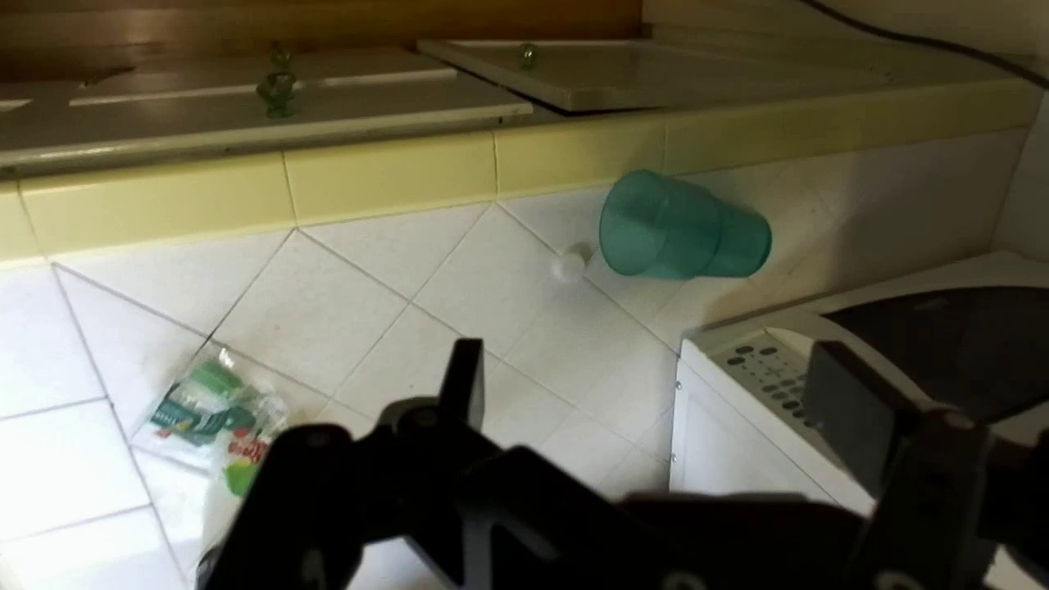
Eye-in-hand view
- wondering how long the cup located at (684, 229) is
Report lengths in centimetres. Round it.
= 15
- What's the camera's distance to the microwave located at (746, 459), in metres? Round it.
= 0.55
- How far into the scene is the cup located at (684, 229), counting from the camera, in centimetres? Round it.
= 47
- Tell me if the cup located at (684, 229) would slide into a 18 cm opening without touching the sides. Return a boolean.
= True
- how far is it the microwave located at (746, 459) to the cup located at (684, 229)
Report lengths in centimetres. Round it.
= 23
